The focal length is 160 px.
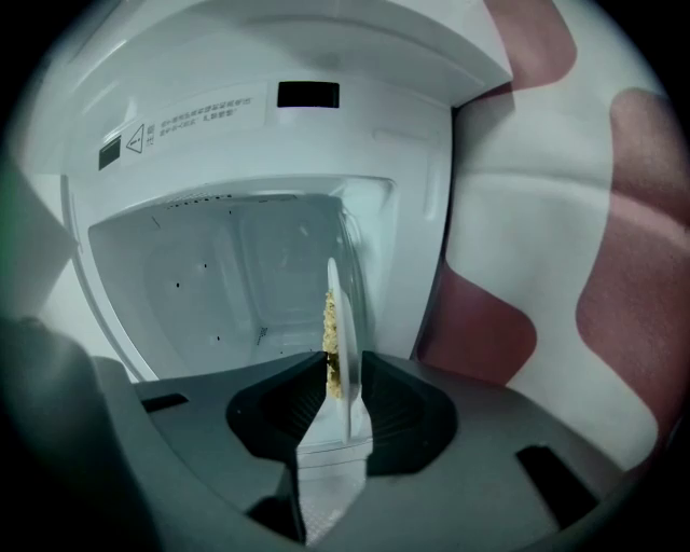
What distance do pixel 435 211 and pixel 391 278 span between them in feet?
0.128

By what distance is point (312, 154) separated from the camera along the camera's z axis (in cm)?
5.1

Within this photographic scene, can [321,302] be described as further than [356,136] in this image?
Yes

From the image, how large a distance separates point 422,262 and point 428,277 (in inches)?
0.42

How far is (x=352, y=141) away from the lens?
0.052 m

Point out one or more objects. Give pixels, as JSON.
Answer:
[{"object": "plate", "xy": [346, 322]}]

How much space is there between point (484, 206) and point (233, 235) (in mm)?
343

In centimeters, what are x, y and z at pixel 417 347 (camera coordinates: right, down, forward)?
(5.3, 5.3, 10.6)

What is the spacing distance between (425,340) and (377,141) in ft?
0.382

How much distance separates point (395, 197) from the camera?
0.065m

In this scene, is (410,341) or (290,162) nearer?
(290,162)

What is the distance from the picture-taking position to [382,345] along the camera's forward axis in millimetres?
106

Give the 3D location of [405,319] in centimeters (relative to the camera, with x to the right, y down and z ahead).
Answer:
(3.6, 2.7, 9.1)

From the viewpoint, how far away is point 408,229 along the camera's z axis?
71mm

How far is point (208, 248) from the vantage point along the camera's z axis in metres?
0.217

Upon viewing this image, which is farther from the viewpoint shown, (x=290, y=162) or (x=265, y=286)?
(x=265, y=286)

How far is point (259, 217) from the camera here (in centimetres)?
26.4

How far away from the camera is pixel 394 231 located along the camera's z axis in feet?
0.232
